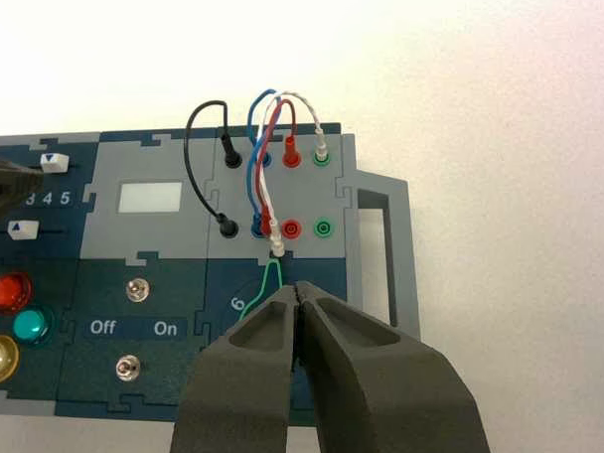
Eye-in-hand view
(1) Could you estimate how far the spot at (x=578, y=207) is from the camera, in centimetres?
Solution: Measured from the camera, the spot at (x=578, y=207) is 39.5 centimetres away.
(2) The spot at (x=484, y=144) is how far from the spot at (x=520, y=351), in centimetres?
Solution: The Euclidean distance from the spot at (x=520, y=351) to the spot at (x=484, y=144) measures 19.0 centimetres.
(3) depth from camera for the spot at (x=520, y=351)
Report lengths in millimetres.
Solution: From the viewpoint of this photo, the spot at (x=520, y=351) is 358 millimetres away.
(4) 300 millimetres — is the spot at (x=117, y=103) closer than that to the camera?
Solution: no
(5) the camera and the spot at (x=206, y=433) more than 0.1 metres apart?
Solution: no
